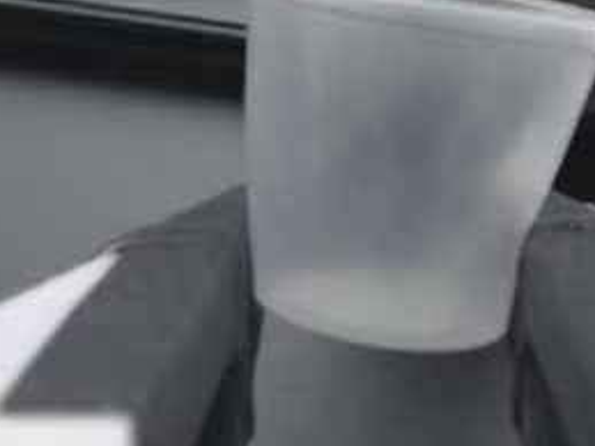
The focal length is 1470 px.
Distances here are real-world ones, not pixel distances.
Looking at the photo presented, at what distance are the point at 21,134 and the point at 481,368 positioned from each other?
0.700ft

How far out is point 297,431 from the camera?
0.42 meters

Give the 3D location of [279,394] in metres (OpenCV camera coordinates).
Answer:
(-0.005, 0.050, 0.430)

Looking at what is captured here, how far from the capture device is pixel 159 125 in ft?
1.91

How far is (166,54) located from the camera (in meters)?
0.63

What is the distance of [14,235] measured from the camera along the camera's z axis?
1.635ft

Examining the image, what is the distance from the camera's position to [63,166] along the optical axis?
545 mm

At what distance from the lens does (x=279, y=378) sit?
0.44 metres

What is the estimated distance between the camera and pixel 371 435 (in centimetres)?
41.5

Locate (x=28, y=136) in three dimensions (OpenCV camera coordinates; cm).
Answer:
(-10.2, -3.3, 56.5)

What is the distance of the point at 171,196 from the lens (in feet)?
1.74

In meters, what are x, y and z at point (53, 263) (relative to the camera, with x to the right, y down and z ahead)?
(-0.079, 0.013, 0.484)

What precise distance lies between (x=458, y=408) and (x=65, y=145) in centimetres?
20.4

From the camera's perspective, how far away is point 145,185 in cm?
53.5
